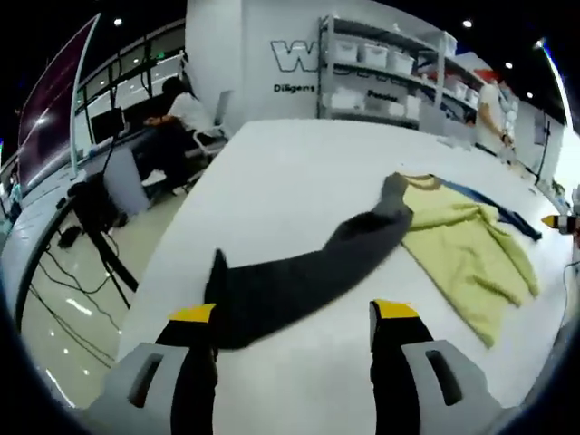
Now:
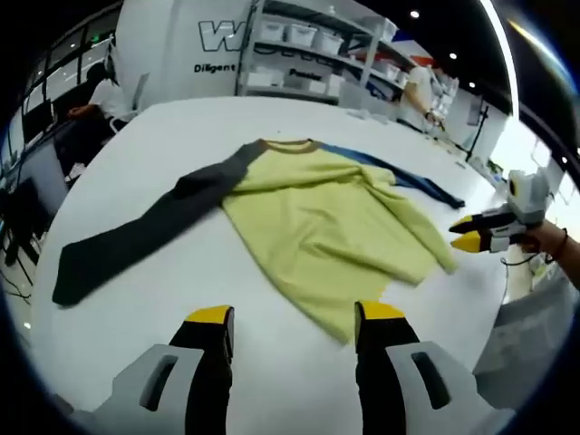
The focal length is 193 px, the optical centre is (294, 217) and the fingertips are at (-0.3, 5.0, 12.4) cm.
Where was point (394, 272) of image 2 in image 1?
[510, 296]
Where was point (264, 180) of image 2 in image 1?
[425, 218]
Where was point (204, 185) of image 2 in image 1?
[385, 221]
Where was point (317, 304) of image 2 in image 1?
[477, 320]
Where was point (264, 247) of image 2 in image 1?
[444, 279]
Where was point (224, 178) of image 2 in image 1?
[402, 216]
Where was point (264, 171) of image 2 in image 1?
[421, 209]
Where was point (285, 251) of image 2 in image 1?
[456, 281]
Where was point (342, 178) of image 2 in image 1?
[470, 216]
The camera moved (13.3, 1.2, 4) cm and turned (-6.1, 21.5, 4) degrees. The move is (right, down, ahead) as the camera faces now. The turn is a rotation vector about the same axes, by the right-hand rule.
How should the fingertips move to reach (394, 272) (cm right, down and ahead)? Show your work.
In image 1: (510, 296)
Lens distortion: too large to triangulate
Estimated depth ≈ 18.6 cm
Right of the camera ≈ 11.1 cm
Down from the camera ≈ 6.1 cm
From the fingertips = (right, down, depth) − fingertips = (11.1, 6.1, 18.6) − (-0.3, 5.0, 12.4) = (11.4, 1.1, 6.2) cm
If I closed now, would that point be between the fingertips? no
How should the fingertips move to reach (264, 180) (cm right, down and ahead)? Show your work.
In image 1: (425, 218)
Lens distortion: too large to triangulate
Estimated depth ≈ 25.0 cm
Right of the camera = (x − centre x) × depth ÷ focal length = (264 − 294) × 25.0 ÷ 193 = -3.9 cm
Down from the camera = (y − centre y) × depth ÷ focal length = (180 − 217) × 25.0 ÷ 193 = -4.8 cm
From the fingertips = (right, down, depth) − fingertips = (-3.9, -4.8, 25.0) − (-0.3, 5.0, 12.4) = (-3.6, -9.8, 12.6) cm
If I closed now, would that point be between the fingertips? no
